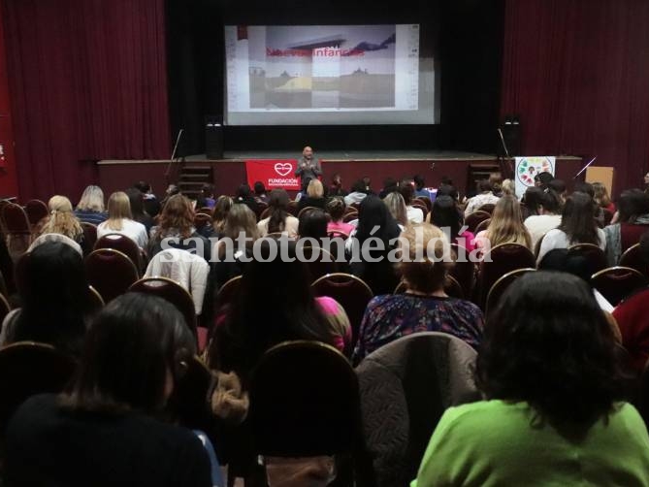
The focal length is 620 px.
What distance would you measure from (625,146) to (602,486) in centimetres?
1304

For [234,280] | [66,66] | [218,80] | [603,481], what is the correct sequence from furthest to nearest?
1. [218,80]
2. [66,66]
3. [234,280]
4. [603,481]

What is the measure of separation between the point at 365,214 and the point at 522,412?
3099 mm

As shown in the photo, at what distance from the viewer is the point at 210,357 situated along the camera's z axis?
229 centimetres

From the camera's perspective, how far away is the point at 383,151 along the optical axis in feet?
49.3

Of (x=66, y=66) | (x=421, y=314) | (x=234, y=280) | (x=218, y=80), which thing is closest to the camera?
(x=421, y=314)

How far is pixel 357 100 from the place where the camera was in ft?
46.4

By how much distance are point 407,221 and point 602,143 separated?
9232mm

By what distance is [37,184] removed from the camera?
12.5m

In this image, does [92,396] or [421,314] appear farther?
[421,314]

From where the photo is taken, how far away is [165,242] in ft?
13.4

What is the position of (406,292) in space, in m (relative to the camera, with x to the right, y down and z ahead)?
(0.32, 0.19, 2.37)

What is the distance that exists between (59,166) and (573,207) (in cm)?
1097

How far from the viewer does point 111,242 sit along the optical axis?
4474 millimetres

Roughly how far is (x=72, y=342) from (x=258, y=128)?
13541 mm

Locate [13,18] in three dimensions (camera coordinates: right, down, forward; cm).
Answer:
(-593, -428, 1176)

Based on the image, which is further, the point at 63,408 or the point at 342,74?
the point at 342,74

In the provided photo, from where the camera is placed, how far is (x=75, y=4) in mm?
11859

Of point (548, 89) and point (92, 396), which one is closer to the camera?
point (92, 396)

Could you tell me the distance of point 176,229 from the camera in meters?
4.10

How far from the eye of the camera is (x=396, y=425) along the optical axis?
202cm

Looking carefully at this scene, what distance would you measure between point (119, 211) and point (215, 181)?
292 inches

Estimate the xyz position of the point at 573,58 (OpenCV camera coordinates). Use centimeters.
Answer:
(502, -372, 1239)
